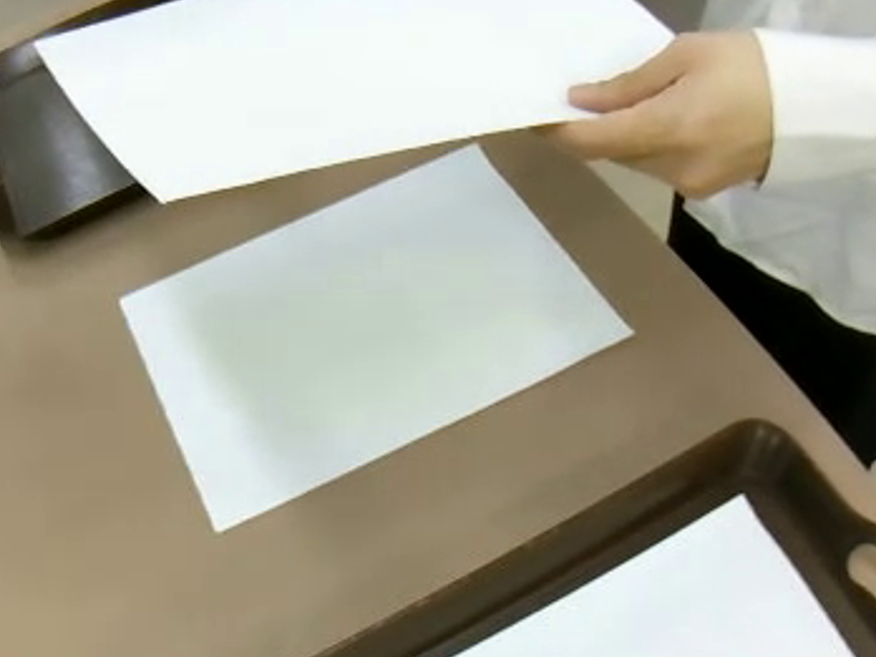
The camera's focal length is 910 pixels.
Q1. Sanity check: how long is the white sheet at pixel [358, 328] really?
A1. 29.1cm

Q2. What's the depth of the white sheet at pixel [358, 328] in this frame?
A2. 60.1cm

